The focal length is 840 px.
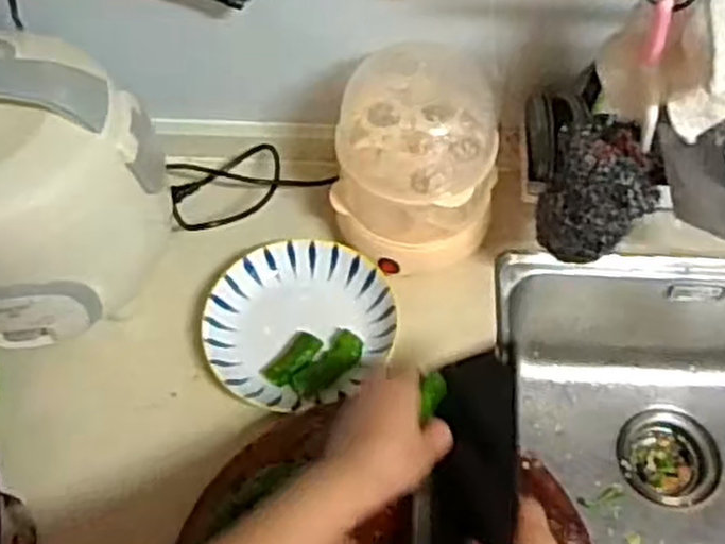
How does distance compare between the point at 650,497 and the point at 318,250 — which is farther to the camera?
the point at 650,497

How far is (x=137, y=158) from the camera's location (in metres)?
0.68

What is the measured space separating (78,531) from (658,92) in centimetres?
57.5

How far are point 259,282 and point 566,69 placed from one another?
0.35 metres

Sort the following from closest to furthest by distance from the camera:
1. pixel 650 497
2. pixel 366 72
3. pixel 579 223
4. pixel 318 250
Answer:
pixel 579 223 < pixel 366 72 < pixel 318 250 < pixel 650 497

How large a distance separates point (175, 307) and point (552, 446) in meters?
0.44

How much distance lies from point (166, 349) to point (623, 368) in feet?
1.70

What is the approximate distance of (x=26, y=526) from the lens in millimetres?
688

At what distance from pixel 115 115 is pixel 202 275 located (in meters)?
0.18

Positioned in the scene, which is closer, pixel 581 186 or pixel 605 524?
pixel 581 186

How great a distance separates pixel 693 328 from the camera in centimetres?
92.2

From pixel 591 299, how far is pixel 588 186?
29.5 centimetres

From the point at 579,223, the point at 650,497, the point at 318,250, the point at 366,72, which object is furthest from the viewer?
the point at 650,497

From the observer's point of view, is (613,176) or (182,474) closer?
(613,176)

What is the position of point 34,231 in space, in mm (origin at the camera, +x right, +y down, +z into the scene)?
(-253, -32, 655)

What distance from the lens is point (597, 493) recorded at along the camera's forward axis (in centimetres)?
88.8

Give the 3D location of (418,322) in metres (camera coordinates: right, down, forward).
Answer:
(0.051, 0.046, 0.756)

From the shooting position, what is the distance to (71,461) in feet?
2.36

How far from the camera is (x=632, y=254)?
82.7 centimetres

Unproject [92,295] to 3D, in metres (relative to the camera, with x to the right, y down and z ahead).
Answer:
(-0.225, 0.020, 0.708)

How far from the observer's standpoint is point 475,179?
71.0 centimetres

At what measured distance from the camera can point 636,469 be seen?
0.94 m

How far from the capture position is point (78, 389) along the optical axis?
73.9 cm
